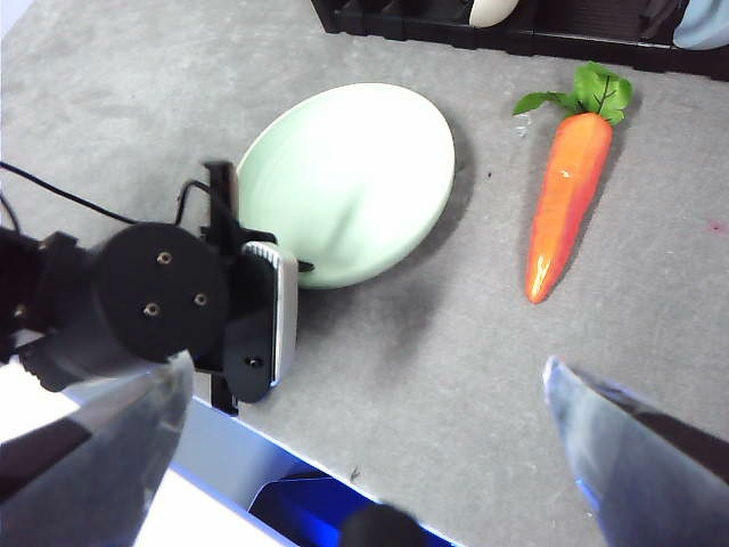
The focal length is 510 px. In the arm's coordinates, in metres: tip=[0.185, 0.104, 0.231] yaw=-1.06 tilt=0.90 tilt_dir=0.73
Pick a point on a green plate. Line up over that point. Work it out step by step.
Green plate: pixel (347, 184)
Going straight down, the gripper lands at: (464, 479)
Error right in the picture: about -0.082 m
Error up in the picture: about 0.241 m
Picture right, in the arm's axes = (cos(yaw), sin(yaw)) = (cos(-1.06), sin(-1.06)) = (0.489, -0.872)
Picture up, in the arm's axes = (-sin(yaw), cos(yaw)) = (0.872, 0.489)
Move = error right * picture right + error up * picture up = -0.082 * (0.489, -0.872) + 0.241 * (0.872, 0.489) = (0.170, 0.189) m
Target = tip + move = (0.185, 0.104) + (0.170, 0.189) = (0.355, 0.293) m
Distance to move = sqrt(0.170^2 + 0.189^2) = 0.254 m
Lined up to begin with (within 0.02 m)? 0.254 >= 0.02, so no
